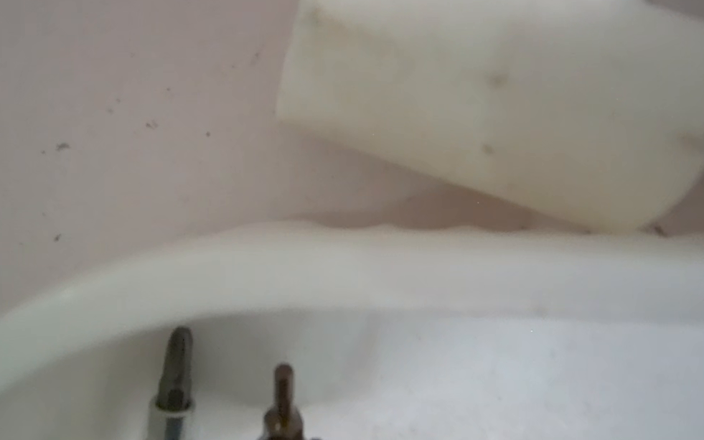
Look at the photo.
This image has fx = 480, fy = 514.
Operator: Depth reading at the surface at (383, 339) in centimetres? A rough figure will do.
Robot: Approximately 11 cm
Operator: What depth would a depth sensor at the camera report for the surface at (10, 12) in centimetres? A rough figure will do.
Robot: Approximately 9 cm
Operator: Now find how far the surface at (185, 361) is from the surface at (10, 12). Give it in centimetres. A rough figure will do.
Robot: Approximately 8 cm
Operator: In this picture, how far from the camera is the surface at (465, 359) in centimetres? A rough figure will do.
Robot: Approximately 11 cm
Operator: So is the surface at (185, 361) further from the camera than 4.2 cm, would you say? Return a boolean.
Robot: True
